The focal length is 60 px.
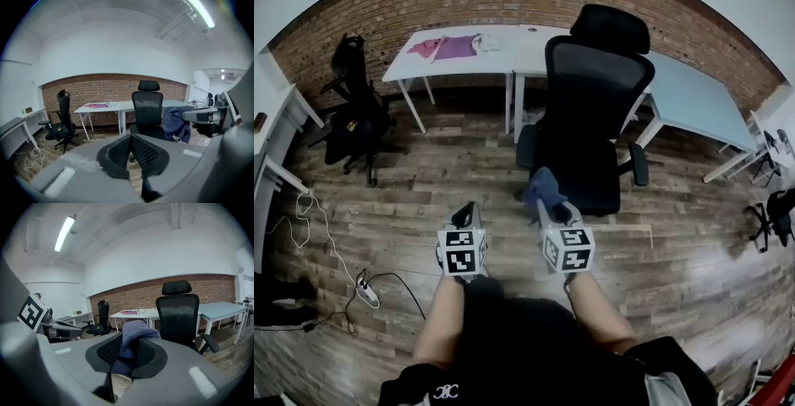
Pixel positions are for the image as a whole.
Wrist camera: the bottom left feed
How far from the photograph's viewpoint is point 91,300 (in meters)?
2.489

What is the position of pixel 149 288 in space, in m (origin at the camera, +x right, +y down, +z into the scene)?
(0.497, -0.395, 1.343)

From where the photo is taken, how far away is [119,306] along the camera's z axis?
182.2 centimetres

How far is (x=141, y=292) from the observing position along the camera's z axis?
1449 mm

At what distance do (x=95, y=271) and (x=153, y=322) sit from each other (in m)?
2.551

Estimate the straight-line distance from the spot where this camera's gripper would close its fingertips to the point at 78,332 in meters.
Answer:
0.168

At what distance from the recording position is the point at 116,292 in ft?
5.869

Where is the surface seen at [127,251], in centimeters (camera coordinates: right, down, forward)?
(-1.9, -141.9, 127.4)

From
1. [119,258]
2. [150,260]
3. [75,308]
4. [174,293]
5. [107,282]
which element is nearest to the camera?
[174,293]

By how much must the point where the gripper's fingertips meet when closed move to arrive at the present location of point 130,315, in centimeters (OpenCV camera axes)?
(5.2, 14.7, 96.5)

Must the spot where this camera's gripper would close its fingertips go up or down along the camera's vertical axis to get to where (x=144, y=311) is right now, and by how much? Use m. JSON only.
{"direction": "down", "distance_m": 0.073}

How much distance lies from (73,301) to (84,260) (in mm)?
1880

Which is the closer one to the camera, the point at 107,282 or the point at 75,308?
the point at 107,282

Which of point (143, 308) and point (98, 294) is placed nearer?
point (143, 308)

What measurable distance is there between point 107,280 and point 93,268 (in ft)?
3.499

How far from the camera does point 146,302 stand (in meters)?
1.436

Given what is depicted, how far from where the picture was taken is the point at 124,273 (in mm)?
1431

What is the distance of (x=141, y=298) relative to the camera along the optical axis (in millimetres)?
1472

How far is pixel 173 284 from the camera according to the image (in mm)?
581

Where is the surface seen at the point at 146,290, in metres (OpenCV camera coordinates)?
(0.447, -0.343, 1.377)

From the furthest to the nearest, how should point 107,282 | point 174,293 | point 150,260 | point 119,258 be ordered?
point 107,282 → point 119,258 → point 150,260 → point 174,293

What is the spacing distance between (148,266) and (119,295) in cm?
109.9

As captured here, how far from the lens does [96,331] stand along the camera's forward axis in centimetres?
118.2

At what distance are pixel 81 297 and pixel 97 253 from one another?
1980mm

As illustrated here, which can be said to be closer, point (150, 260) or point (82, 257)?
point (150, 260)

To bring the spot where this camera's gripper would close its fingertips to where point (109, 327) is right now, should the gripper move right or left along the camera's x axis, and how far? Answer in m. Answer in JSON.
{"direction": "left", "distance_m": 0.444}

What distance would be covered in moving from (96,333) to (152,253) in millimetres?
2180
